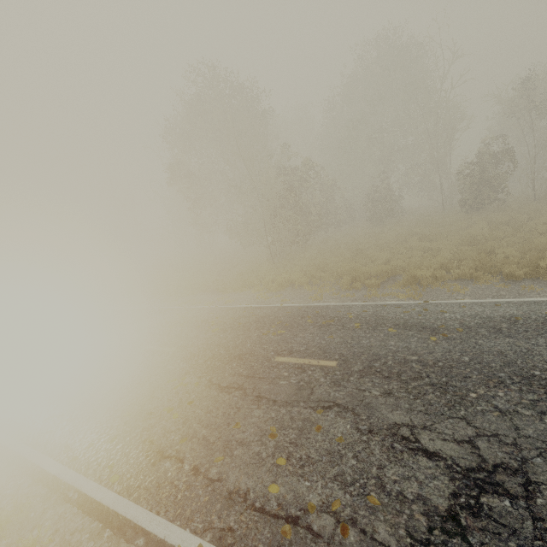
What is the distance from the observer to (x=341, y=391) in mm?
5078

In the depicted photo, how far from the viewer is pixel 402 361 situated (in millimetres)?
5496

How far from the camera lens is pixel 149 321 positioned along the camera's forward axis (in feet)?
38.3

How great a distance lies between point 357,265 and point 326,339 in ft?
21.4

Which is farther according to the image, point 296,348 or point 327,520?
point 296,348

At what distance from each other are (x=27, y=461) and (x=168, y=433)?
2.90 m

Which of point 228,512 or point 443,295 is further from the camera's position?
point 443,295

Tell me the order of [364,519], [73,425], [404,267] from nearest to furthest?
[364,519] < [73,425] < [404,267]

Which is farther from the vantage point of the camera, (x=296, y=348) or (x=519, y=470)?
(x=296, y=348)

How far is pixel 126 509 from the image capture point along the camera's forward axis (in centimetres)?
388

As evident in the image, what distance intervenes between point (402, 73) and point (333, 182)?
38.4 ft

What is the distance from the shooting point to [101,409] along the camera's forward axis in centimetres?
624

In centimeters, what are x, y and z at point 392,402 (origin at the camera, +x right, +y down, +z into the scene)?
(198, 215, 455)

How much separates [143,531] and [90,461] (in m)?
2.03

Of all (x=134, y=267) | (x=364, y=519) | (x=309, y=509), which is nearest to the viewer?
(x=364, y=519)

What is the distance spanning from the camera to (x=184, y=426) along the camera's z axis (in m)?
5.14

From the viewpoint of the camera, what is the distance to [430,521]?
2.94 metres

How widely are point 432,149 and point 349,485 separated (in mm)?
25108

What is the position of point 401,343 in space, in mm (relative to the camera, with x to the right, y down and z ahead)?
(2872, 1566, 6148)

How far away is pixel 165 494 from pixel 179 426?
1.26 metres

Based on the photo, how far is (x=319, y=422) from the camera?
450 cm

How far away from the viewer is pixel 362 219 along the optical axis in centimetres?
3086

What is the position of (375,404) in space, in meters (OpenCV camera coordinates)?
(1.71, 2.20, 4.59)
